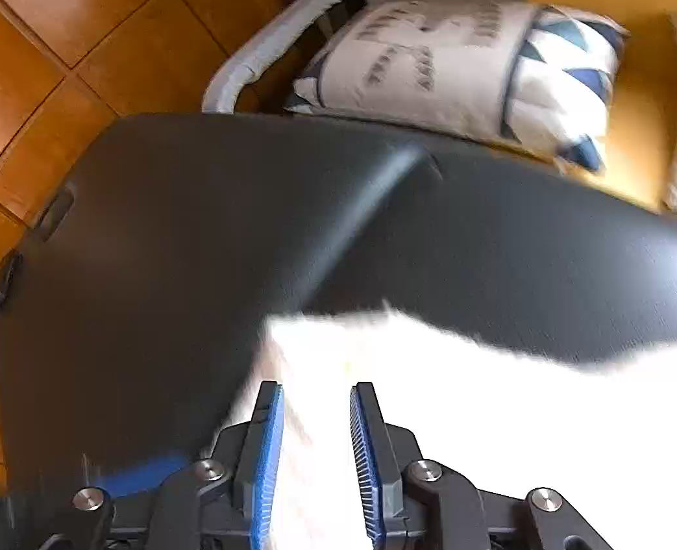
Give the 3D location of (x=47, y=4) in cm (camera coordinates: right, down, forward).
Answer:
(-70.1, -68.3, 61.5)

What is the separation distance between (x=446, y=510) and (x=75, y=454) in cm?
36.5

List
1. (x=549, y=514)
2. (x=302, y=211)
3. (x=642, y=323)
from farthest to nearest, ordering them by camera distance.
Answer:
(x=302, y=211), (x=642, y=323), (x=549, y=514)

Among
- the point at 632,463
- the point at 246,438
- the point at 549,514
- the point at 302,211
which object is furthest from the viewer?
the point at 302,211

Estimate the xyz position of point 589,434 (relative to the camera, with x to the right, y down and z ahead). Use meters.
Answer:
(0.117, 0.071, 0.147)

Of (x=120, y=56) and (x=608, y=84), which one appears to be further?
(x=120, y=56)

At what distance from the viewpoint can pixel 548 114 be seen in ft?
1.323

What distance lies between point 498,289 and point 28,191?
108.2 centimetres

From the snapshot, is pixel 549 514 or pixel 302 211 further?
pixel 302 211

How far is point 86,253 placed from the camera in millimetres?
460

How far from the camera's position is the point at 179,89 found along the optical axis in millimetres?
1014

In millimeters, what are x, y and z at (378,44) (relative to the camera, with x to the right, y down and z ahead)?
(66, -358, 547)

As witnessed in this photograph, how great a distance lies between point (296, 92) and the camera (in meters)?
0.636

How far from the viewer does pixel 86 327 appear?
370 mm

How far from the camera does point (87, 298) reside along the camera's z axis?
39.8 centimetres

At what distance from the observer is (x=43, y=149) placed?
78.4cm

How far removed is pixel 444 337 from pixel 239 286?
0.158 m

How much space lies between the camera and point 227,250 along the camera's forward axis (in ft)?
1.051

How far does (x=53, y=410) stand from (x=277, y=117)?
40.1cm

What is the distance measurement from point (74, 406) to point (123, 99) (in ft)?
2.971

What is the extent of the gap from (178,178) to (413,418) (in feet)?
1.233

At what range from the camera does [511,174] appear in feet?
0.788
